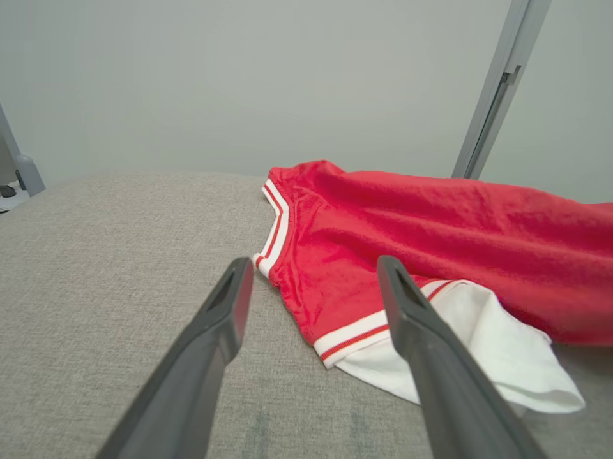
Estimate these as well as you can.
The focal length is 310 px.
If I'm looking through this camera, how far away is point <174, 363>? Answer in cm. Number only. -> 6.7
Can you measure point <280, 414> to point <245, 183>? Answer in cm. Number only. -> 28.9
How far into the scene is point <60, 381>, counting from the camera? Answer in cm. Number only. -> 16.7
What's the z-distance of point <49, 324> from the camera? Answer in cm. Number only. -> 19.8
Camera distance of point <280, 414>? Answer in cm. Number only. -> 15.5
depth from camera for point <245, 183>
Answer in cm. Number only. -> 39.4
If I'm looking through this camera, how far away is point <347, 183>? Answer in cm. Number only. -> 29.0
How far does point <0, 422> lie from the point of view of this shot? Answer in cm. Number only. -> 15.0
